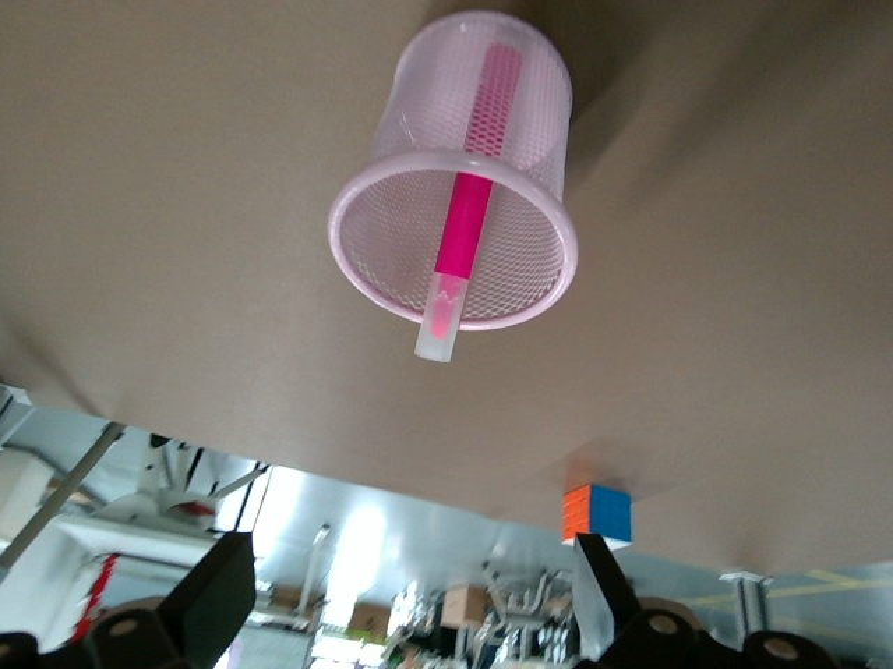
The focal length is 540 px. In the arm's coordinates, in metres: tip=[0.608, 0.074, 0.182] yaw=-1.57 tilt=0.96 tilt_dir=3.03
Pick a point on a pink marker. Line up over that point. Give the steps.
Pink marker: at (500, 70)
Where the gripper would land: (454, 315)
Gap right in the image ≈ 0.008 m
Gap up in the image ≈ 0.066 m
Image right, in the arm's axes = (cos(yaw), sin(yaw)) = (cos(-1.57), sin(-1.57)) = (0.001, -1.000)
Image up, in the arm's axes = (-sin(yaw), cos(yaw)) = (1.000, 0.001)
Move = gap right × image right + gap up × image up = 0.008 × (0.001, -1.000) + 0.066 × (1.000, 0.001) = (0.066, -0.008) m
Goal = tip + move = (0.608, 0.074) + (0.066, -0.008) = (0.674, 0.066) m
Length of the move = √(0.066² + (-0.008)²) = 0.066 m
Lined up before moving (within 0.02 m)? 0.066 ≥ 0.02, so no
